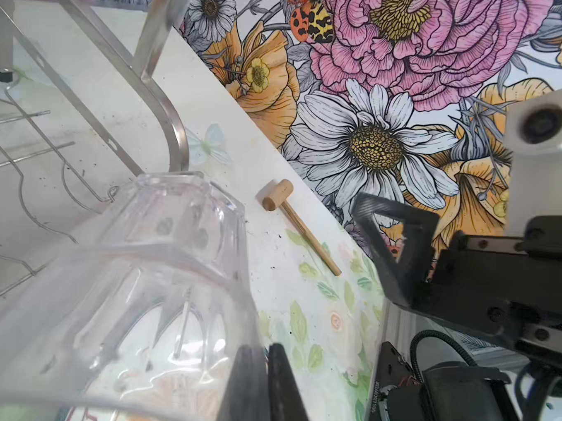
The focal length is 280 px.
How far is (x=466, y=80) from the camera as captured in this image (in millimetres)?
477

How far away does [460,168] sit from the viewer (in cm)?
53.4

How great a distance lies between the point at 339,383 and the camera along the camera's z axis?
0.386m

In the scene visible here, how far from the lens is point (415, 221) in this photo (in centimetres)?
19.8

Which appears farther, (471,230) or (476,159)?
(471,230)

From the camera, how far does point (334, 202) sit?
2.185 feet

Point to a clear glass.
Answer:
[148,288]

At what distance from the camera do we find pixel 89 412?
0.190 meters

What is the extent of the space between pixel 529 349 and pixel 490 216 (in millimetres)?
476

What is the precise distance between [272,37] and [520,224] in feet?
1.770

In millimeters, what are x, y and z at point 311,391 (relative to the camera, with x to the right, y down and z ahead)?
(35, 207, 350)

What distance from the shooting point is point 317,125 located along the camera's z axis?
1.986ft

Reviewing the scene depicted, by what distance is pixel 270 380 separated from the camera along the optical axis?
80 millimetres

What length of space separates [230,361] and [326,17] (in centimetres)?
56.4

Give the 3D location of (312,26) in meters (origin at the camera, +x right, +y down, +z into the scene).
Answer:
(0.057, -0.327, 0.529)

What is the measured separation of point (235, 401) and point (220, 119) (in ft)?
1.619

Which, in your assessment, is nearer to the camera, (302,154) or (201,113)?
(201,113)

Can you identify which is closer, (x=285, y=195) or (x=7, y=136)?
(x=7, y=136)
